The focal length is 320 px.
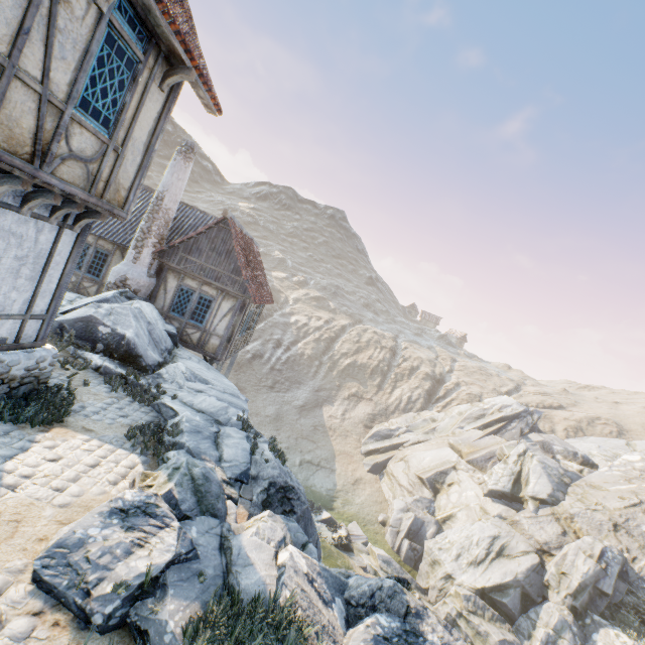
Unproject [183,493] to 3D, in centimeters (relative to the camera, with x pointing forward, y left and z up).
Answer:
(491, 211, -260)

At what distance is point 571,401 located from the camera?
4997 cm

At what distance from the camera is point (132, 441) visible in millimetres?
6422

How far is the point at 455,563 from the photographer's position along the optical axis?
61.6 ft

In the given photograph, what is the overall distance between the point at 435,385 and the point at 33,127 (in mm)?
49340

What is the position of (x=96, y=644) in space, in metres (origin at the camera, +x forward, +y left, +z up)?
(3.18, 2.23, -3.18)

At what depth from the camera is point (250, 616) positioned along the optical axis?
3.58 metres

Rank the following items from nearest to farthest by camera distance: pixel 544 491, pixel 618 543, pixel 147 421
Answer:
pixel 147 421 → pixel 618 543 → pixel 544 491

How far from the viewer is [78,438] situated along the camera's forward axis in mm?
5855

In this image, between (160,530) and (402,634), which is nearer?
(160,530)

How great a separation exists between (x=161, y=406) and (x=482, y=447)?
29117 mm

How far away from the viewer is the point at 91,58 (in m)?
4.45

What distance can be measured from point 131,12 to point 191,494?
7332 mm

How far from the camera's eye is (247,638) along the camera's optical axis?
3555 mm

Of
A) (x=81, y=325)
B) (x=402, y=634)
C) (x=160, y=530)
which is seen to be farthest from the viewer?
(x=81, y=325)

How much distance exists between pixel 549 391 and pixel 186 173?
207 ft

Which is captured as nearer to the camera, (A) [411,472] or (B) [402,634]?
(B) [402,634]

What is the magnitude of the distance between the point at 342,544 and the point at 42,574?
67.7 feet

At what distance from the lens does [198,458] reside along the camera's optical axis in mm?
6336

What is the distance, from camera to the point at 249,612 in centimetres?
367

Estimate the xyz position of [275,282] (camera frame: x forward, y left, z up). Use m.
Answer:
(62.12, 9.03, 7.67)

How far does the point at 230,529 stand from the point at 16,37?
22.6 feet

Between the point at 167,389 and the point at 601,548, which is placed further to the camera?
the point at 601,548
